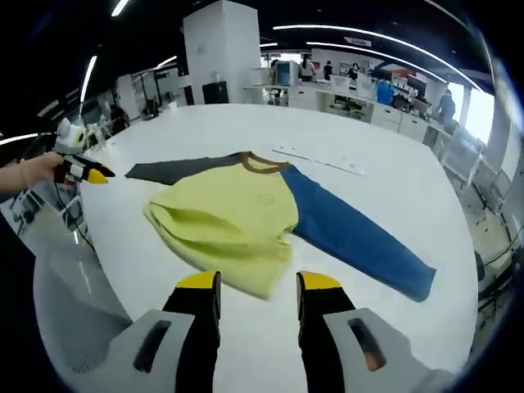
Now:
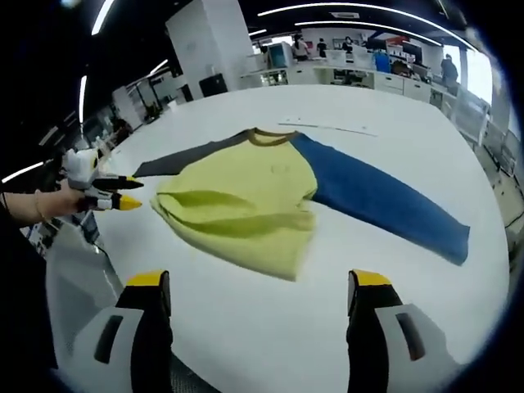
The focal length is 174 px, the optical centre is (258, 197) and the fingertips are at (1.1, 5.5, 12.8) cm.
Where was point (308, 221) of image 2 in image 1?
[285, 253]
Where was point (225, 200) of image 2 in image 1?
[214, 222]
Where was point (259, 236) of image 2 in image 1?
[241, 260]
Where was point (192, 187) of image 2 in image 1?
[185, 205]
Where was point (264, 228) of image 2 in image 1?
[245, 254]
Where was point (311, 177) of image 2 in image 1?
[294, 211]
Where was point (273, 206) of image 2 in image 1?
[256, 235]
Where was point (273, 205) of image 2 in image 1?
[256, 233]
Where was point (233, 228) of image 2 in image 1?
[219, 250]
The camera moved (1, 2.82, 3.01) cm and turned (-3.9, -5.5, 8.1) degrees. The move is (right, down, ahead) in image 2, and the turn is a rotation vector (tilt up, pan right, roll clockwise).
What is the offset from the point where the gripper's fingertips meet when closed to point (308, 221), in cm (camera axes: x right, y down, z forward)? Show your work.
Same point in image 1: (285, 253)
Lens distortion: too large to triangulate
Depth ≈ 22.2 cm
Right of the camera ≈ 6.6 cm
Down from the camera ≈ 3.2 cm
From the fingertips = (right, down, depth) - fingertips = (6.6, 3.2, 22.2) - (1.1, 5.5, 12.8) = (5.5, -2.3, 9.4) cm
Would closing now pinch that exact spot? no
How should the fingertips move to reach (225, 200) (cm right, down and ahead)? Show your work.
Same point in image 1: (214, 222)
Lens distortion: too large to triangulate
Depth ≈ 29.6 cm
Right of the camera = (x - centre x) * depth / focal length = (225 - 258) * 29.6 / 174 = -5.6 cm
Down from the camera = (y - centre y) * depth / focal length = (200 - 197) * 29.6 / 174 = 0.5 cm
From the fingertips = (right, down, depth) - fingertips = (-5.6, 0.5, 29.6) - (1.1, 5.5, 12.8) = (-6.7, -5.0, 16.8) cm
Would closing now pinch that exact spot? no
